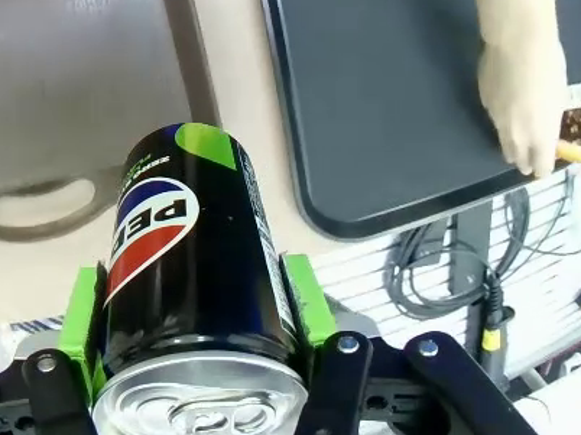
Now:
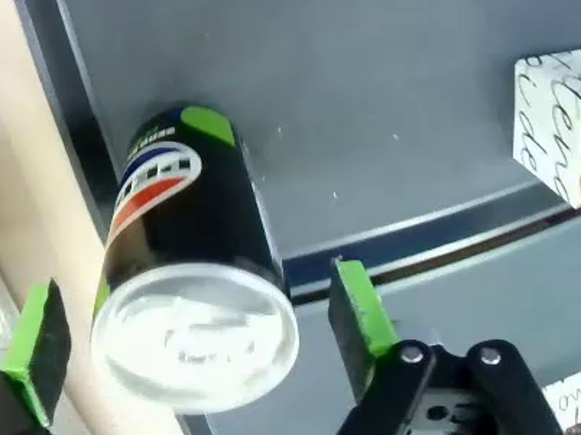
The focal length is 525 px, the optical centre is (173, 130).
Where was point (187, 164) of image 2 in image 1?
moved
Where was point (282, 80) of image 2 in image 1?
out of view
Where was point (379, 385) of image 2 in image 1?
on the gripper
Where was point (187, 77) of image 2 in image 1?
out of view
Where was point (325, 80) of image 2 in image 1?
out of view
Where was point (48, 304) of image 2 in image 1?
on the gripper
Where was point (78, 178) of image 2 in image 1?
out of view
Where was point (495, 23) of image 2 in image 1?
out of view
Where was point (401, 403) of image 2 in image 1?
on the gripper
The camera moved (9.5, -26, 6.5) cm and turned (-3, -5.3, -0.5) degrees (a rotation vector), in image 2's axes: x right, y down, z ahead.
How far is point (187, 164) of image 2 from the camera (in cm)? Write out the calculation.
In image 1: it moved, so can't triangulate
Depth by eye ≈ 17.9 cm
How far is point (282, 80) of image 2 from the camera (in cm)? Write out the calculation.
In image 1: out of view, so can't triangulate
Depth by eye ≈ 21.3 cm
